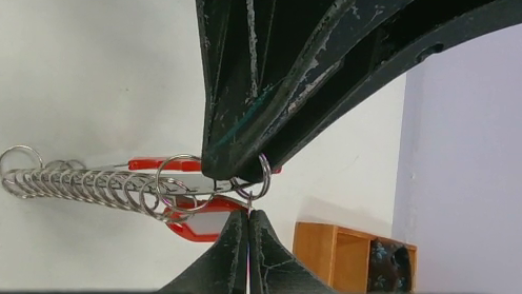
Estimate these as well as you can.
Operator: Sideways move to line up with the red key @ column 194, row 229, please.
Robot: left: 2.4 cm
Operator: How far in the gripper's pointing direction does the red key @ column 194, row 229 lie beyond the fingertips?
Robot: about 1.0 cm
